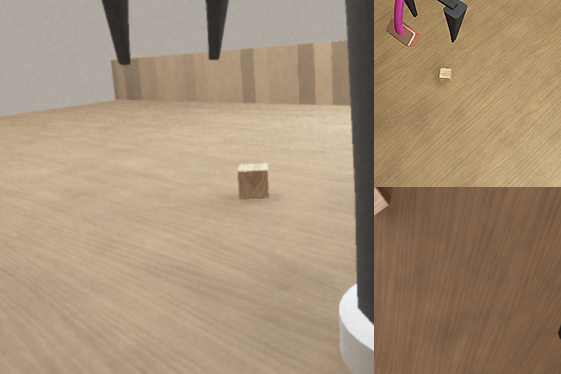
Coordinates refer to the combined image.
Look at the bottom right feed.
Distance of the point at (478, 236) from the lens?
8.4 inches
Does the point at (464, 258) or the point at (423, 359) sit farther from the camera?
The point at (423, 359)
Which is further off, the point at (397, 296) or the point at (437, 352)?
The point at (437, 352)
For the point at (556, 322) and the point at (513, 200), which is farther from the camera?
The point at (556, 322)
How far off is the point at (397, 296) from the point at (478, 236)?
3.9 inches
